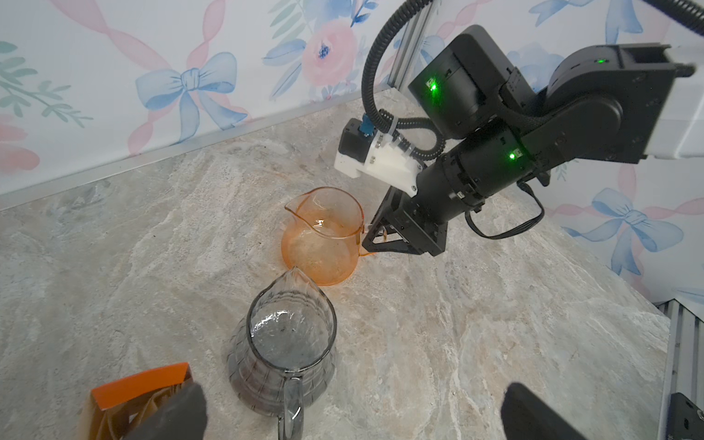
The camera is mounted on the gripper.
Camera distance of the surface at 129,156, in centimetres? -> 45.8
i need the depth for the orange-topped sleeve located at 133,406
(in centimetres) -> 20.2
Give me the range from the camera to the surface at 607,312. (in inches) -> 20.2
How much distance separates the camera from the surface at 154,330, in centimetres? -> 32.3
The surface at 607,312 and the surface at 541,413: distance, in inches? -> 23.2
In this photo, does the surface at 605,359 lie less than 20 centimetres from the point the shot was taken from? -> No.
